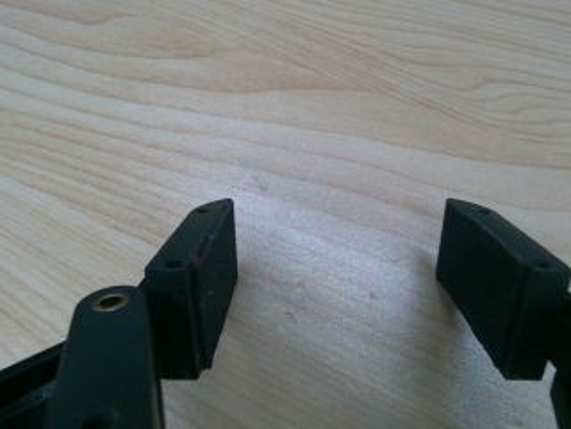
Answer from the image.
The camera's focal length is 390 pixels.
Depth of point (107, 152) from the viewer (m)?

About 0.132 m

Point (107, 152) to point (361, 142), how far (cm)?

About 8.5 cm

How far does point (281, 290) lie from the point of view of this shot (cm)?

About 10.6 cm

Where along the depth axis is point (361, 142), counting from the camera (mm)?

About 129 mm

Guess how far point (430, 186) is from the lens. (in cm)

About 11.9 cm

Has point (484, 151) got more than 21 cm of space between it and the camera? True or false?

False

